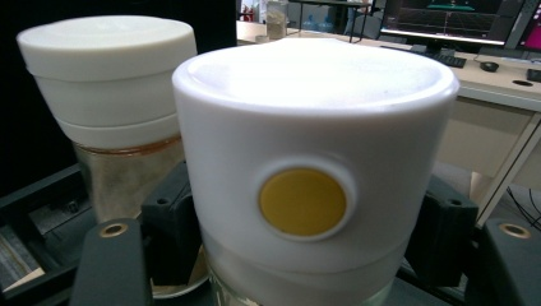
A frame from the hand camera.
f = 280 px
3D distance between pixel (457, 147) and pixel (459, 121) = 128 millimeters
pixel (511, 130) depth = 1153 millimeters
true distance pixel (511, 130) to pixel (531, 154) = 129 millimeters
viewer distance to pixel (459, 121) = 1250 millimeters
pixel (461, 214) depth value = 64 millimeters
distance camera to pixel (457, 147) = 1301 millimeters
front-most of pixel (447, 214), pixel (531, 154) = Pixel (447, 214)
